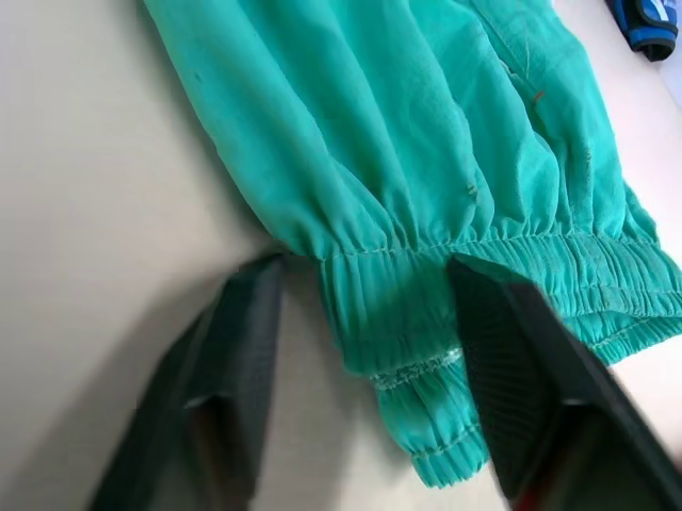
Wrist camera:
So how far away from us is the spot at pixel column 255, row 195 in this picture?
Approximately 95 mm
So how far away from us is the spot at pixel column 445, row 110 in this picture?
Approximately 119 mm
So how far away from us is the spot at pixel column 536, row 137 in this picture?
Approximately 151 mm
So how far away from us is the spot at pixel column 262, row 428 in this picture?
Approximately 77 mm
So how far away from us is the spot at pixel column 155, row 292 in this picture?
Approximately 84 mm
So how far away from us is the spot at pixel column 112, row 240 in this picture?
Approximately 83 mm
